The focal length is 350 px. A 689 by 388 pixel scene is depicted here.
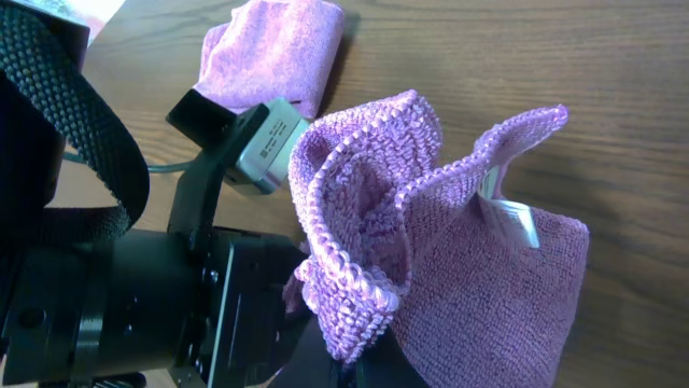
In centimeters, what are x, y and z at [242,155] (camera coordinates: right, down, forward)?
(-4.2, -1.6, 15.0)

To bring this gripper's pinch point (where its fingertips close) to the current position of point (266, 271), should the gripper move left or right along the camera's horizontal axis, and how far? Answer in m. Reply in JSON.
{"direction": "left", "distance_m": 0.027}

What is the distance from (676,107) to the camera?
0.622 feet

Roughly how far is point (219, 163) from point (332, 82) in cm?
20.1

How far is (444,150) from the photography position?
0.24m

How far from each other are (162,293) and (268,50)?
274 millimetres

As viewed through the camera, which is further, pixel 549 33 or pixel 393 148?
pixel 549 33

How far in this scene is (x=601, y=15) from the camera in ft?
0.77

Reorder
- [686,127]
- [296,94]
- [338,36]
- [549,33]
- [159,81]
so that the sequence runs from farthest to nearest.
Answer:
1. [159,81]
2. [338,36]
3. [296,94]
4. [549,33]
5. [686,127]

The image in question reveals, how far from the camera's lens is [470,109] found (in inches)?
9.66

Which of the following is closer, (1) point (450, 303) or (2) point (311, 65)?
(1) point (450, 303)

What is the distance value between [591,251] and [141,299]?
205mm

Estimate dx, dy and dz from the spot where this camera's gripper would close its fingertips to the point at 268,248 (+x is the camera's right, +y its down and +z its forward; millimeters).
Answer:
(-27, -14, 34)

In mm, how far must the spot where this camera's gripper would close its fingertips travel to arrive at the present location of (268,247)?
46

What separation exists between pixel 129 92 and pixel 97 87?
0.389 feet

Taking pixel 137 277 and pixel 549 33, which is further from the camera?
pixel 549 33

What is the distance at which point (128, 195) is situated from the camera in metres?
0.11

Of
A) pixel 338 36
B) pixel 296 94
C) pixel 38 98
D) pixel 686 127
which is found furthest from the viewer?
pixel 338 36

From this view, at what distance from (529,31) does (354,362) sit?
10.89 inches

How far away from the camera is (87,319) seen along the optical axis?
110 mm

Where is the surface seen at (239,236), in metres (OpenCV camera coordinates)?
(-0.037, 0.016, 0.129)

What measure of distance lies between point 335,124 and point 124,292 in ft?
0.30

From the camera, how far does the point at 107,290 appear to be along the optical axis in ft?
0.37

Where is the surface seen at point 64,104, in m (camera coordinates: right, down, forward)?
(-0.072, -0.023, 0.090)

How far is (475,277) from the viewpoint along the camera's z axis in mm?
132

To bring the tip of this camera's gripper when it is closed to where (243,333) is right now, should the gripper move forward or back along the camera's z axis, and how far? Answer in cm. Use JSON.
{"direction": "forward", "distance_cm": 2.8}

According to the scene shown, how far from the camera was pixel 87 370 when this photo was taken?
0.11 metres
